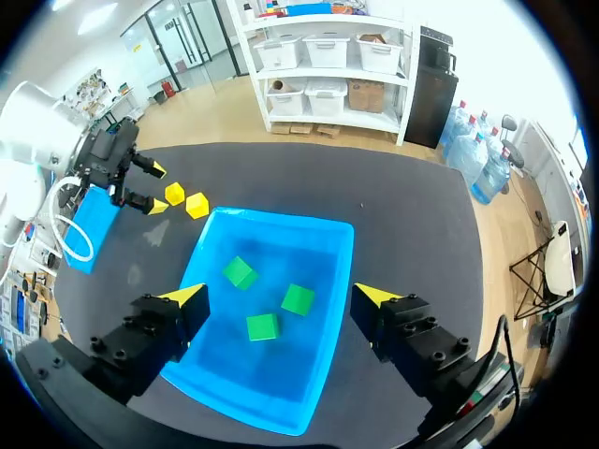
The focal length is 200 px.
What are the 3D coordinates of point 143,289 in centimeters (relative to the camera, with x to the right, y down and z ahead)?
(-26.5, 13.1, 27.5)

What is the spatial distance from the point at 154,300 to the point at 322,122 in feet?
5.055

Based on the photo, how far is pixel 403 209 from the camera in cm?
27.4

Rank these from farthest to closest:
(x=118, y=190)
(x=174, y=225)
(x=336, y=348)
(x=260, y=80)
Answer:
(x=260, y=80) > (x=174, y=225) > (x=118, y=190) > (x=336, y=348)

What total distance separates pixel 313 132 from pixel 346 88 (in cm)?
47.4

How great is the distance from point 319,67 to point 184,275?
1.375 meters

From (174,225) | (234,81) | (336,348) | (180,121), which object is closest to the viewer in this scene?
(336,348)

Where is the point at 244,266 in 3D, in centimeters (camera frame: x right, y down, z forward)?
(-5.3, 5.9, 23.6)

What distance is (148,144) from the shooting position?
2.065 m

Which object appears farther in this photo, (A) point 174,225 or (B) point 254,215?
(A) point 174,225

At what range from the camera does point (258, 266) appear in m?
0.266

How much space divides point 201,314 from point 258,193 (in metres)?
0.258

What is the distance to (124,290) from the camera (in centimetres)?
27.8

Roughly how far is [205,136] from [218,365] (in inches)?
80.89

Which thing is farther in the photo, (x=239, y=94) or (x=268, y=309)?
(x=239, y=94)

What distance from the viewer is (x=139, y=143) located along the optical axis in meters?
2.177

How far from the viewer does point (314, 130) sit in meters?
1.509

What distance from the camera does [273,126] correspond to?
157.5 centimetres

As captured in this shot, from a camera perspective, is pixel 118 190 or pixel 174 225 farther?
pixel 174 225

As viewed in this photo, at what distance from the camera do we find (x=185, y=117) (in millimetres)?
2181

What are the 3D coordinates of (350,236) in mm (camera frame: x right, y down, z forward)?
(63, 18, 194)

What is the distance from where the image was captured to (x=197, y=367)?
199mm

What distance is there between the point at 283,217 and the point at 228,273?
0.328ft
